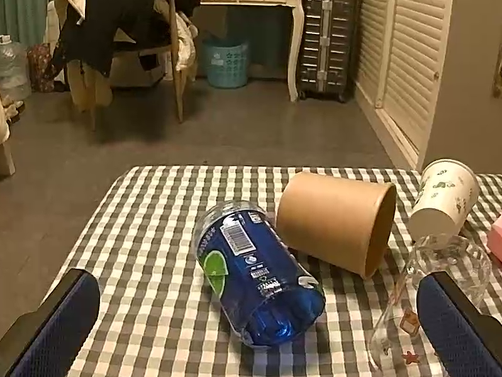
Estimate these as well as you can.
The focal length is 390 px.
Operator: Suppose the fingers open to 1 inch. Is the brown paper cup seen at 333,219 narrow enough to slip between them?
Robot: No
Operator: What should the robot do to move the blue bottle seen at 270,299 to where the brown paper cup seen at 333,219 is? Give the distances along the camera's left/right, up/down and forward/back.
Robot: Right: 2.0 inches, up: 1.6 inches and forward: 2.7 inches
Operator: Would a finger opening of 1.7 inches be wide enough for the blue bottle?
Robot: No
